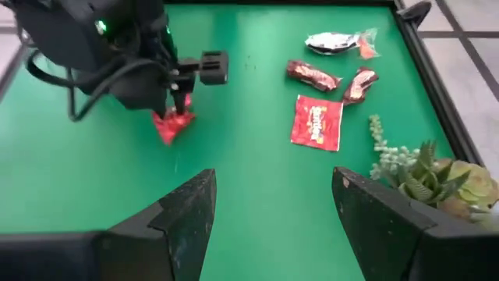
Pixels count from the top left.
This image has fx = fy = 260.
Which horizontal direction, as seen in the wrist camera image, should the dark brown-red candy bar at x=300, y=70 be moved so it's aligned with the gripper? left
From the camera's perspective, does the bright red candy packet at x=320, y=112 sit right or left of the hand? right
